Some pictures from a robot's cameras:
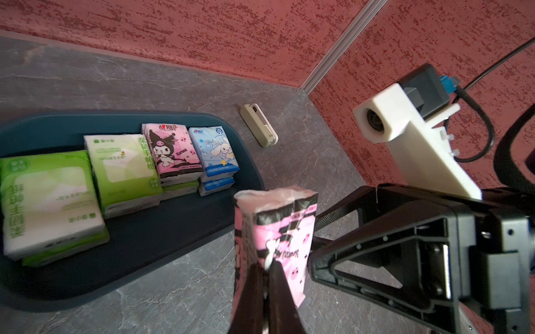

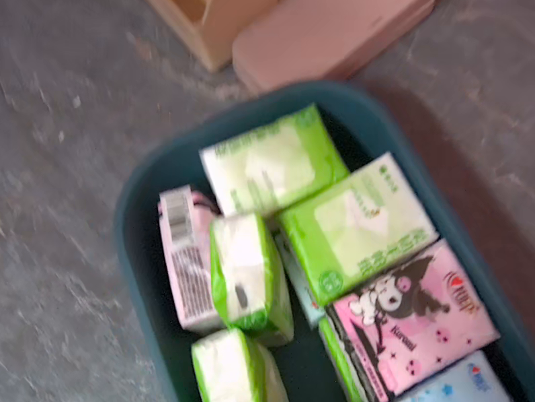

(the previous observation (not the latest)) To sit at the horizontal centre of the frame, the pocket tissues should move right.
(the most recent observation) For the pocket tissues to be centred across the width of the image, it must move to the left.
